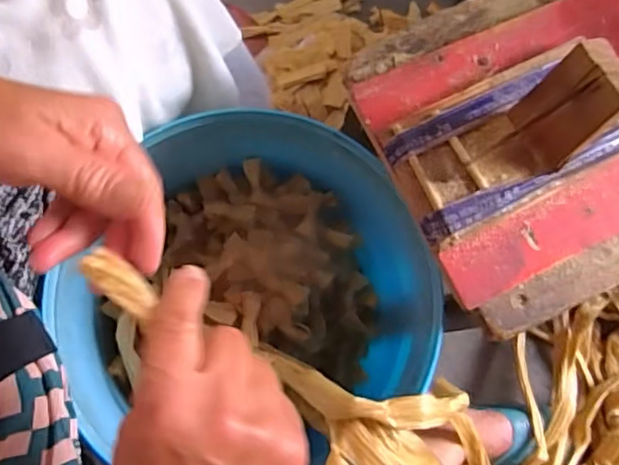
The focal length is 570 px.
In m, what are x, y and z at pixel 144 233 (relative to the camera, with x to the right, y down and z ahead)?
(-0.082, 0.001, 0.285)

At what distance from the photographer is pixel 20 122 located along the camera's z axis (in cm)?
24.4

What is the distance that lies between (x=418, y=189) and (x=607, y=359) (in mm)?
582

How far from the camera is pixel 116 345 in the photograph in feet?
1.664

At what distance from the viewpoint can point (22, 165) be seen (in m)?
0.244

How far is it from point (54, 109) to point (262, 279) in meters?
0.291

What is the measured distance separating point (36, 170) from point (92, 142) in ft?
0.091

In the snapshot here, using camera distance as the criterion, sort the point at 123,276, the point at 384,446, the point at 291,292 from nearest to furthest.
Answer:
1. the point at 123,276
2. the point at 384,446
3. the point at 291,292

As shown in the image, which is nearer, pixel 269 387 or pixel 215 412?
pixel 215 412

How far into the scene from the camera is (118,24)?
38.8 centimetres

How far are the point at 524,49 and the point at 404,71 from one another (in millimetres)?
87

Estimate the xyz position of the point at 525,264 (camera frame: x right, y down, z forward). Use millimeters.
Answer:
(141, 21, 371)

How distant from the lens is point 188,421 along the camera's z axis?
22.7 cm

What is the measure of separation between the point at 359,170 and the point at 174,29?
0.185 metres

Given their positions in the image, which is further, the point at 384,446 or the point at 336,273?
the point at 336,273

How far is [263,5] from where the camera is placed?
89.7 cm

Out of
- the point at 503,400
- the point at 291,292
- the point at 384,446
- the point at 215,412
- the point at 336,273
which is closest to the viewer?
the point at 215,412

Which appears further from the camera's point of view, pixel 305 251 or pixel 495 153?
pixel 305 251

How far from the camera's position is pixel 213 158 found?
21.13 inches

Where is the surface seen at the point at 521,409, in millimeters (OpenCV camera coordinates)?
(273, 229, 735)

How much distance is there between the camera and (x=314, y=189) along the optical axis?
57.6cm

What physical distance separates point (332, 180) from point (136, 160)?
0.295 m

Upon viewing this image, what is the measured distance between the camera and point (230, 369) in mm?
250
